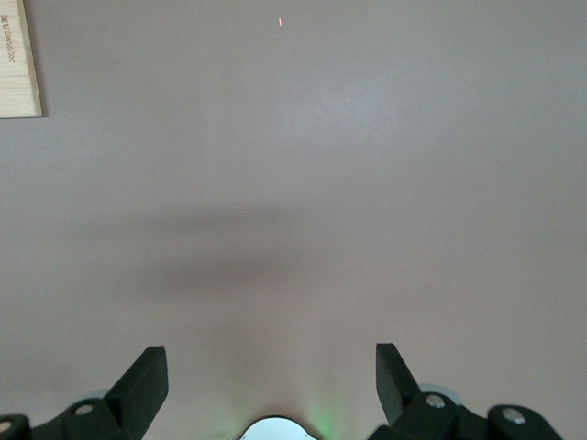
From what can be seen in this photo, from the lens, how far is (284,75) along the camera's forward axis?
0.59m

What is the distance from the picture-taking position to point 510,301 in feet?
2.19

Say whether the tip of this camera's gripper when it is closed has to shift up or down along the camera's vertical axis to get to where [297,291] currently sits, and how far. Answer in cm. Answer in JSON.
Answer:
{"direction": "down", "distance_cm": 7.1}

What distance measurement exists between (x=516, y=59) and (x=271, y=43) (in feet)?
1.33

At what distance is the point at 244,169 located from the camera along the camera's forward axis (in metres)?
0.62

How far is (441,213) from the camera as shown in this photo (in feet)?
2.08

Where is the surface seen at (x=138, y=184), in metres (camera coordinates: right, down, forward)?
(-0.279, -0.065, 0.629)

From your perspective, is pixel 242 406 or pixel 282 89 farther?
pixel 242 406

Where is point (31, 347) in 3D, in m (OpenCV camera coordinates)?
(-0.523, 0.251, 0.696)

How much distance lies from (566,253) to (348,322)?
0.42 metres

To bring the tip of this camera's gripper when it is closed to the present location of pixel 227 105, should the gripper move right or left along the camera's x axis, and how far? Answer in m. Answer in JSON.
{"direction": "left", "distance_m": 0.106}

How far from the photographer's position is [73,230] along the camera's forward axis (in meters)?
0.65

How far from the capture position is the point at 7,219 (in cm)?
64.3

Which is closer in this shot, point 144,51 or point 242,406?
point 144,51

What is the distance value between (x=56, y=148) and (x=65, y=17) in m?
0.21

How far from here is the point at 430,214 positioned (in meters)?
0.64

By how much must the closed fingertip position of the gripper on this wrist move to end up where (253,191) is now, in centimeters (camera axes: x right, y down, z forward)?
(-6.4, -11.3, 46.6)

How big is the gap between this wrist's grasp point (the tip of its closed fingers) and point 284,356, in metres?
0.57

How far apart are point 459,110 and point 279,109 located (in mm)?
306

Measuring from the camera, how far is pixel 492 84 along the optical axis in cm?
58.9

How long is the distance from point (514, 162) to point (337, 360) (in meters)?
0.49

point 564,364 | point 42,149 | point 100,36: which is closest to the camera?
point 100,36

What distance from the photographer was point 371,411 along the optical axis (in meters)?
0.72

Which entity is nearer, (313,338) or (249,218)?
(249,218)

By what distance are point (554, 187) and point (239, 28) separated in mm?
607

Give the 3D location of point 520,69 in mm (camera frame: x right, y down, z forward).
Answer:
(373, -253, 583)

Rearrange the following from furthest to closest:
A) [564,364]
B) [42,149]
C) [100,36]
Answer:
[564,364]
[42,149]
[100,36]
